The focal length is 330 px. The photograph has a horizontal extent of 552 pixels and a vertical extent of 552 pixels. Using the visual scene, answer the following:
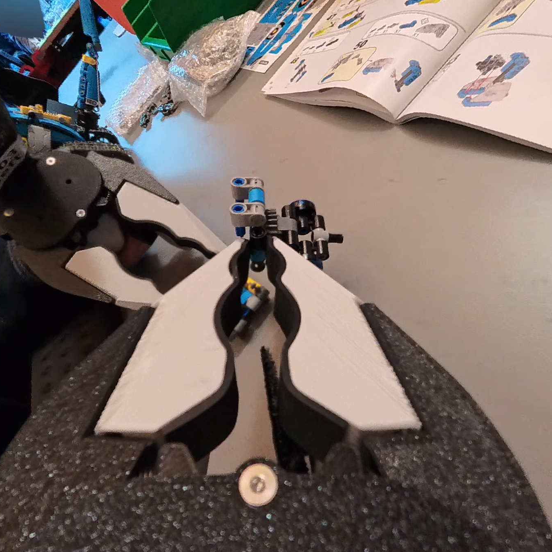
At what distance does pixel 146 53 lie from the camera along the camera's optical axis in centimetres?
56.5

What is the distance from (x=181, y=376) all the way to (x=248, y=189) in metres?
0.097

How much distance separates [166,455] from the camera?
58mm

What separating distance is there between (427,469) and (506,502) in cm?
1.2

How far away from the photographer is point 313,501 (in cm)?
5.0

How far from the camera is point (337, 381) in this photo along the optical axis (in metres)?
0.073

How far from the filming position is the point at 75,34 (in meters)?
2.446

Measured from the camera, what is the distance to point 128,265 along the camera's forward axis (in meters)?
0.279

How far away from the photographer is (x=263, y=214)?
141 mm

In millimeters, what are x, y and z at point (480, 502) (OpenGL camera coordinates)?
(33, -36, -55)

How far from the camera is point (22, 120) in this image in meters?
0.392

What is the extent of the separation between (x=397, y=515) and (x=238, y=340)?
17.3cm

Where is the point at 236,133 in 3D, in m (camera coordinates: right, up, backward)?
(-0.043, 0.150, -0.343)

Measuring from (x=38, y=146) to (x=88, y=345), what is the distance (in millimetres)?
295

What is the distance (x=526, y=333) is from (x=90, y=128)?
1.762 feet

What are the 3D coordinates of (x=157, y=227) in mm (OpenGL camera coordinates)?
(-86, 35, -232)

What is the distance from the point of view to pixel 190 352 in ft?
0.260

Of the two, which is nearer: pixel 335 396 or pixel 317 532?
pixel 317 532

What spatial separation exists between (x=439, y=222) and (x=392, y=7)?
7.26 inches
